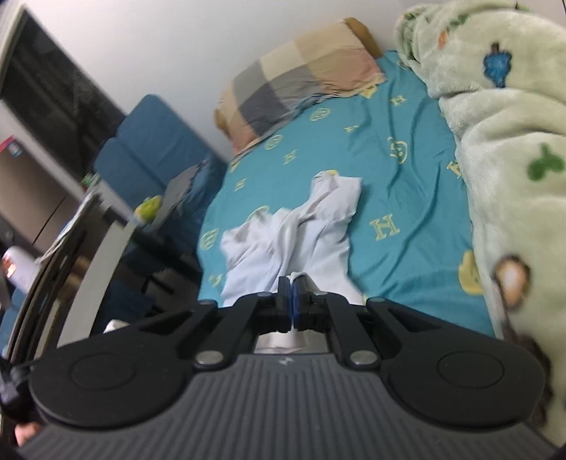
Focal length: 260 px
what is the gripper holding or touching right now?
seems to be the white cloth
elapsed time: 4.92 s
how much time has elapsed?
4.92 seconds have elapsed.
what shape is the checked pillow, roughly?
roughly rectangular
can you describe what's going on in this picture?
a black gripper is reaching over a bed with a patterned teal sheet, where a crumpled white piece of clothing is lying. there's a checked pillow at the far end and a pale fuzzy blanket with colorful figures along the right. off to the left, past the bed, there's a blue seat and some other furniture.
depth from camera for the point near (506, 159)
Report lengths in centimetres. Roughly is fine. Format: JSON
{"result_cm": 18}
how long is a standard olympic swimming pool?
an olympic swimming pool is 50 meters long.
